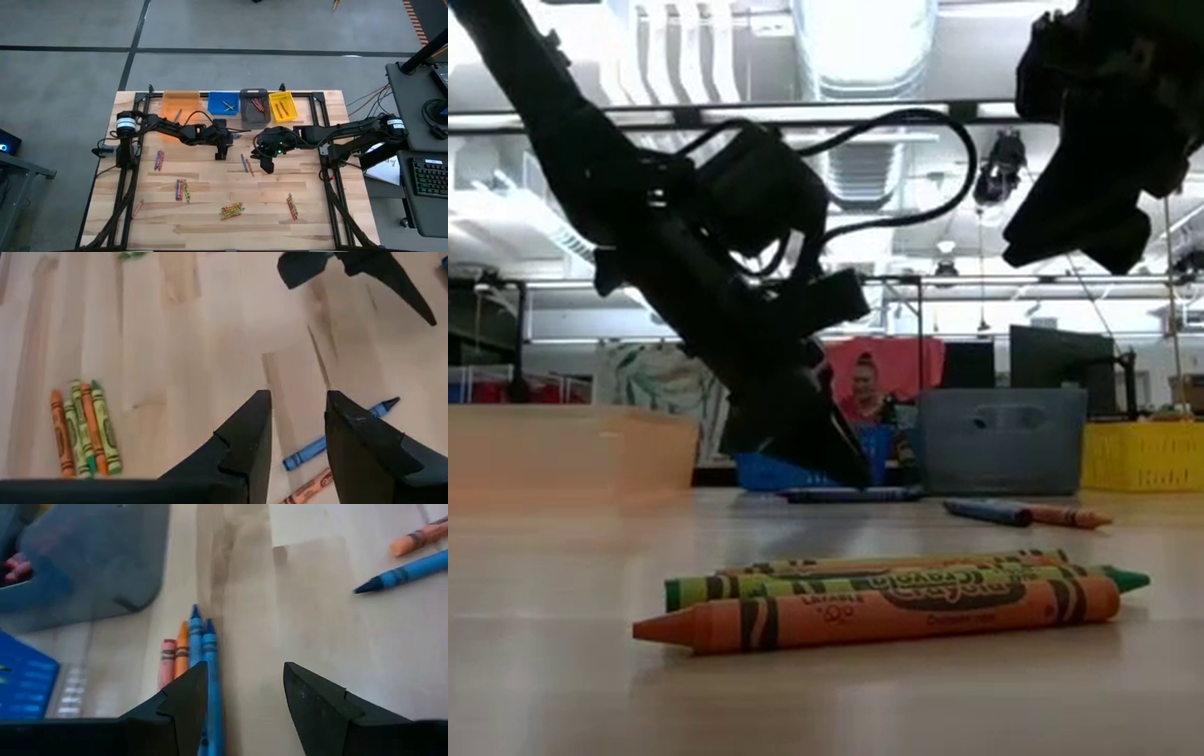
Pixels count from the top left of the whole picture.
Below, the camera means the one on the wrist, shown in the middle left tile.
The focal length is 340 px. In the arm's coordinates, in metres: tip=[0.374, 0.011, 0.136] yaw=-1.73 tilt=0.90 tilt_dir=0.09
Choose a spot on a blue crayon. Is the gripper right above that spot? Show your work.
Blue crayon: pixel (306, 453)
Spot straight below the gripper: (351, 475)
Error right in the picture ~ -0.029 m
Error up in the picture ~ 0.016 m
Picture right, in the arm's axes = (cos(yaw), sin(yaw)) = (cos(-1.73), sin(-1.73)) = (-0.159, -0.987)
Picture up, in the arm's axes = (-sin(yaw), cos(yaw)) = (0.987, -0.159)
Move = error right * picture right + error up * picture up = -0.029 * (-0.159, -0.987) + 0.016 * (0.987, -0.159) = (0.020, 0.026) m
Target = tip + move = (0.374, 0.011) + (0.020, 0.026) = (0.394, 0.037) m
Distance to move = sqrt(0.020**2 + 0.026**2) = 0.033 m
Lined up (within 0.02 m)? 0.033 >= 0.02, so no
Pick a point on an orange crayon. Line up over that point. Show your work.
Orange crayon: pixel (300, 496)
Spot straight below the gripper: (351, 475)
Error right in the picture ~ -0.035 m
Error up in the picture ~ -0.012 m
Picture right, in the arm's axes = (cos(yaw), sin(yaw)) = (cos(-1.73), sin(-1.73)) = (-0.159, -0.987)
Picture up, in the arm's axes = (-sin(yaw), cos(yaw)) = (0.987, -0.159)
Move = error right * picture right + error up * picture up = -0.035 * (-0.159, -0.987) + (-0.012) * (0.987, -0.159) = (-0.006, 0.036) m
Target = tip + move = (0.374, 0.011) + (-0.006, 0.036) = (0.368, 0.047) m
Distance to move = sqrt((-0.006)**2 + 0.036**2) = 0.036 m
Already lined up (within 0.02 m)? 0.036 >= 0.02, so no
